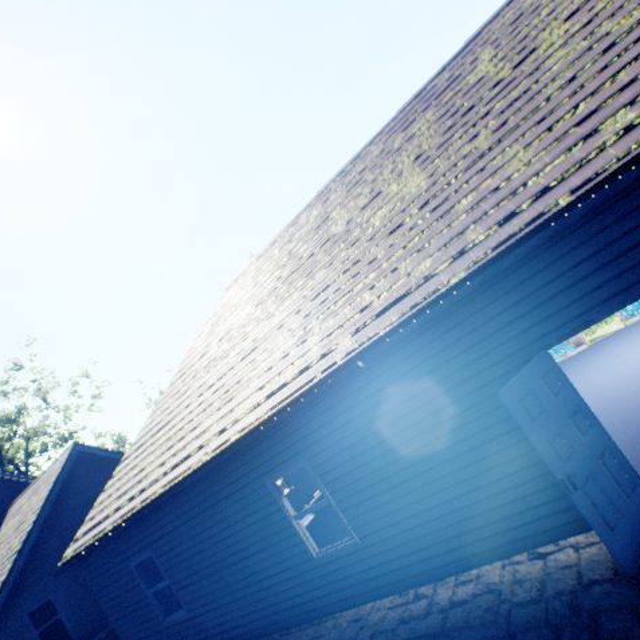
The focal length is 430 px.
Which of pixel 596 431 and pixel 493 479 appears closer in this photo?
pixel 596 431

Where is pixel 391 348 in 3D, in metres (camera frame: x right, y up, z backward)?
(0.93, -0.38, -5.59)

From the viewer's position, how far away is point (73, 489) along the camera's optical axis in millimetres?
17956

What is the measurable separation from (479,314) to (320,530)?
988cm

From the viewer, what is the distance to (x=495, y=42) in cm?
855

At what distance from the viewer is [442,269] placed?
5.60 metres

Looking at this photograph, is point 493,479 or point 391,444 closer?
point 493,479

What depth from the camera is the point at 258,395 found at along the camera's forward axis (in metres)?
7.52

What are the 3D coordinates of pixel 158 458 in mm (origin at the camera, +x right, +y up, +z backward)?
(-3630, -3141, -9502)

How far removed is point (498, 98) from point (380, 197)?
245 centimetres

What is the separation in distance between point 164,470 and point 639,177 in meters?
9.06

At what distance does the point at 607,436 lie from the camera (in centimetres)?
485

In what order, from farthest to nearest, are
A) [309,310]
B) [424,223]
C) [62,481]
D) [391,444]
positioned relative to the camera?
[62,481] → [309,310] → [424,223] → [391,444]

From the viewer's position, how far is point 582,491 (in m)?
4.29

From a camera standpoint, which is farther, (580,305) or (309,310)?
(309,310)

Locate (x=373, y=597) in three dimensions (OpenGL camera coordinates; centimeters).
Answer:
(88, -456, -667)

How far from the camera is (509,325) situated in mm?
5247

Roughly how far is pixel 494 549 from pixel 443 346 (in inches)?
115

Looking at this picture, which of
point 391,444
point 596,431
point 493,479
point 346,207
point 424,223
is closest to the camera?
point 596,431

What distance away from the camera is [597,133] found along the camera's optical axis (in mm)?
4885

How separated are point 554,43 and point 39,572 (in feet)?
69.9

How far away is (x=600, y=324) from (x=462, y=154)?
1157 cm

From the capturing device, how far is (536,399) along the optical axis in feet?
15.1
